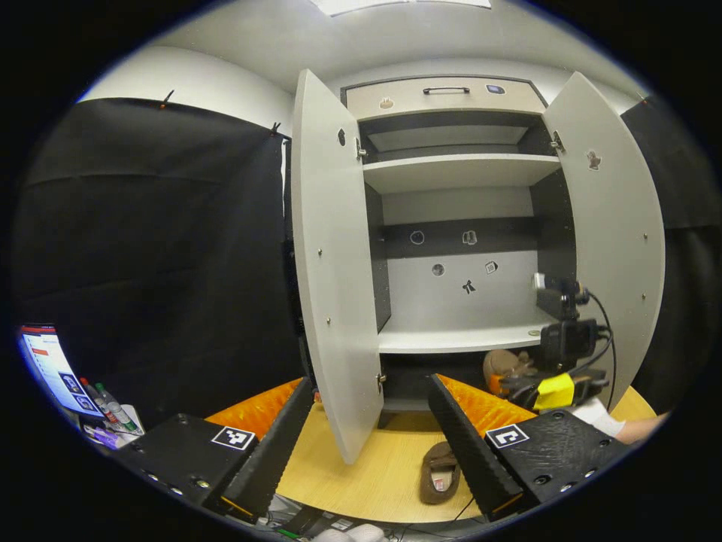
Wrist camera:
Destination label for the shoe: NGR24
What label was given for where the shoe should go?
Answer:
NGR24
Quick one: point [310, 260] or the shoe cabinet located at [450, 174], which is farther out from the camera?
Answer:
From the camera's viewpoint, the farther of the shoe cabinet located at [450, 174] and point [310, 260] is the shoe cabinet located at [450, 174].
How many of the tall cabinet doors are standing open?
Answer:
Two doors
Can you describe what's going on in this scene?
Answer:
A pale cabinet with dark trim stands with both doors wide open, showing mostly empty shelves and a few stickers on its back. A brown shoe lies on the wooden surface in front, and black gripper jaws with orange inner parts reach in from below. Dark cloth hangs to the left and right.
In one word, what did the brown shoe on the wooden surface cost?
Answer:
Unknown
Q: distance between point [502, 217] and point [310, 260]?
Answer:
The distance separating point [502, 217] and point [310, 260] is roughly 22.4 inches.
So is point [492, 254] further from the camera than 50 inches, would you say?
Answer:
no
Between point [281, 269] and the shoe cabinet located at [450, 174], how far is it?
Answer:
Between the shoe cabinet located at [450, 174] and point [281, 269], the distance is 31.9 inches.
